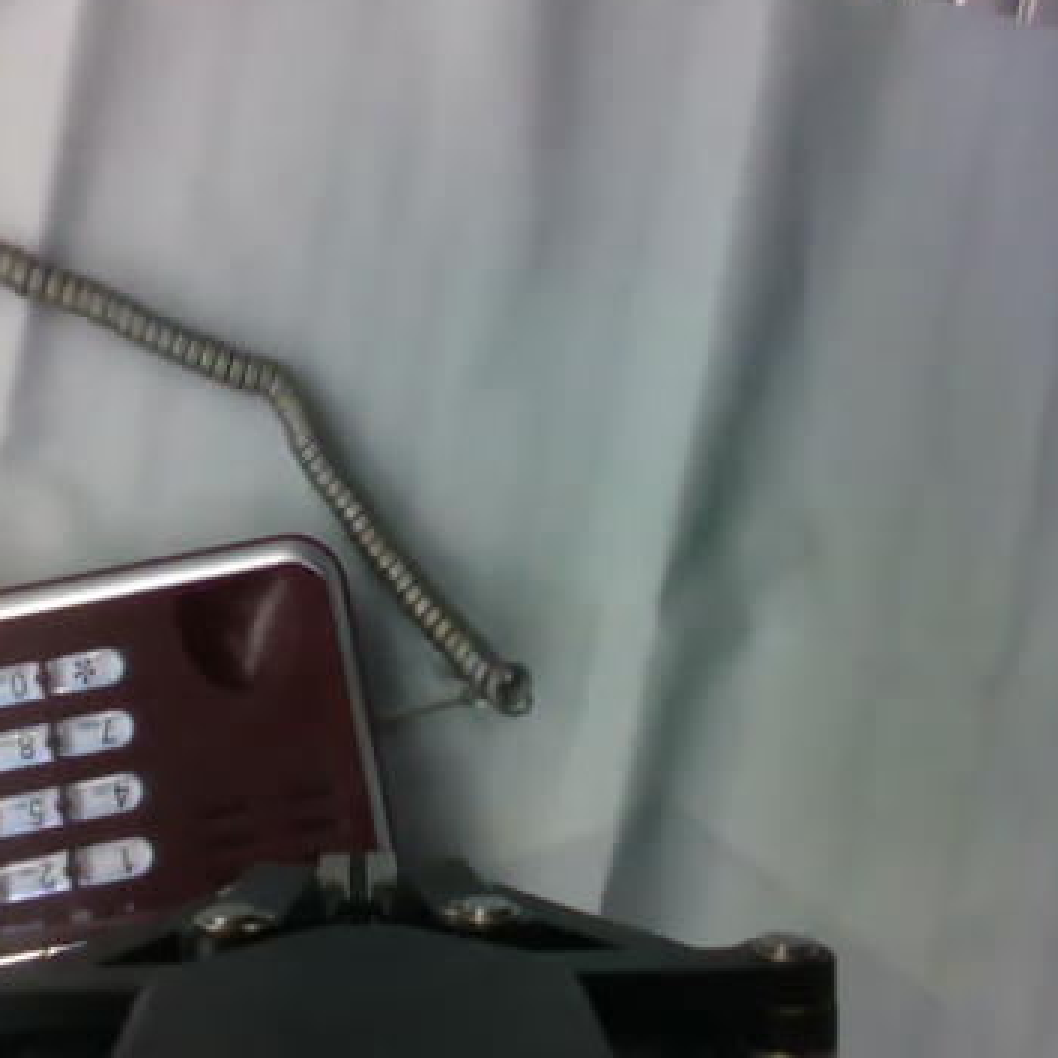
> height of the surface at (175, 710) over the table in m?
0.032 m
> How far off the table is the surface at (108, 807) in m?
0.037 m
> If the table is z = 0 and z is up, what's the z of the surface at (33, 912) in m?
0.042 m
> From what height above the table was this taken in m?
0.420 m
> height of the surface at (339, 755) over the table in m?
0.035 m
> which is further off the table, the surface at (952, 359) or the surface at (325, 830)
The surface at (325, 830)
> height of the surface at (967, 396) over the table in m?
0.000 m
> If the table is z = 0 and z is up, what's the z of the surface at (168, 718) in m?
0.033 m
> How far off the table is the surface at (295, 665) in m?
0.031 m
